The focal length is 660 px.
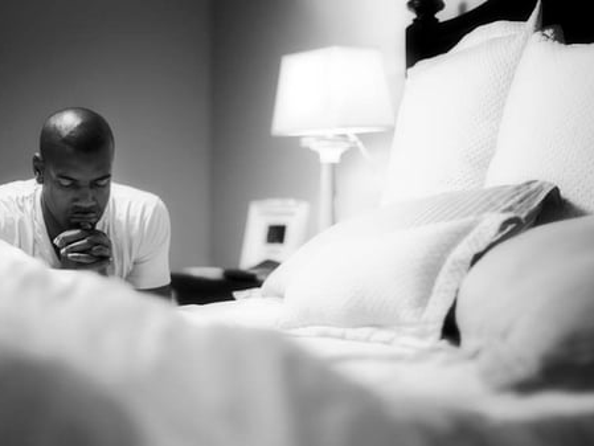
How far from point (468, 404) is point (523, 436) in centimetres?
5

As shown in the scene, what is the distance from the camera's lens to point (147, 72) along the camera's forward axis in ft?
9.21

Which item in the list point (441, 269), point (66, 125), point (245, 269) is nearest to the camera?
point (441, 269)

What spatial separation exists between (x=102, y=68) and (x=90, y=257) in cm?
136

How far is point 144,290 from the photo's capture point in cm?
185

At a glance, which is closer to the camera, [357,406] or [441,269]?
[357,406]

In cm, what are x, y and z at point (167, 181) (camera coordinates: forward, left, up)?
(288, 57, 18)

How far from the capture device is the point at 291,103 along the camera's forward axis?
1.97 m

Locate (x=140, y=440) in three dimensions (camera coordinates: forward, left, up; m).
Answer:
(0.36, 0.09, -0.12)

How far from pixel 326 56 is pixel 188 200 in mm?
1234

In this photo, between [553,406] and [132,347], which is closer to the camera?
[132,347]

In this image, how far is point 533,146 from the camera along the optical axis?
3.71ft

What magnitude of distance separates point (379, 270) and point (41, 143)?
1.12 metres

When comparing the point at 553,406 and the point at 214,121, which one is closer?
the point at 553,406

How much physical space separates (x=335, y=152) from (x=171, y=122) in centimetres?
108

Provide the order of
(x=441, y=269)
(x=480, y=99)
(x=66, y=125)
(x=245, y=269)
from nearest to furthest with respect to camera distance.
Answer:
(x=441, y=269) < (x=480, y=99) < (x=66, y=125) < (x=245, y=269)

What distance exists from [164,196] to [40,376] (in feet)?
8.38

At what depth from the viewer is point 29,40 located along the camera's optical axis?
8.05 ft

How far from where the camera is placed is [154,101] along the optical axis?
9.29 ft

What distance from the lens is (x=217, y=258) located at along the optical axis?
3.01 meters

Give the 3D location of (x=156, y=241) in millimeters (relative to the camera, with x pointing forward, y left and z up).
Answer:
(1891, 405, -54)

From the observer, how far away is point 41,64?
249 cm

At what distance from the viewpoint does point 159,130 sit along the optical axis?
285 cm
